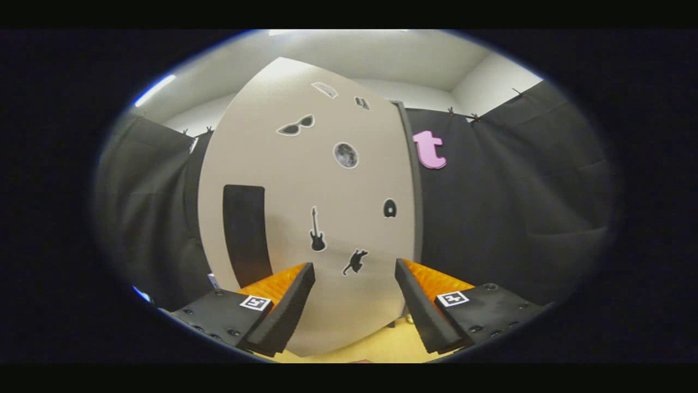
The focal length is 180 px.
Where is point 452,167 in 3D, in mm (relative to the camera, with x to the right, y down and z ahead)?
(588, -247, 925)

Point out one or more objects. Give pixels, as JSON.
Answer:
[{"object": "cabinet door", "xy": [305, 218]}, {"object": "yellow bench", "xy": [376, 349]}, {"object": "tall dark handle", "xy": [246, 234]}]

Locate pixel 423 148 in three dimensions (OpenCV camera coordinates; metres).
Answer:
(0.410, -0.373, 0.948)

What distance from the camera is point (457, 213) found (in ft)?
2.915

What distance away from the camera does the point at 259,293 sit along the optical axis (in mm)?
91

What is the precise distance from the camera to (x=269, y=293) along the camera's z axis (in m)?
0.094

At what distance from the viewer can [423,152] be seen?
945 millimetres

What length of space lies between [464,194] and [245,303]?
1.095m

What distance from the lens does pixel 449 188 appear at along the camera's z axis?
2.989ft

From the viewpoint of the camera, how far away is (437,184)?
3.011 ft

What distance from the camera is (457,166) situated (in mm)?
923

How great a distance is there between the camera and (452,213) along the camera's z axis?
0.892m
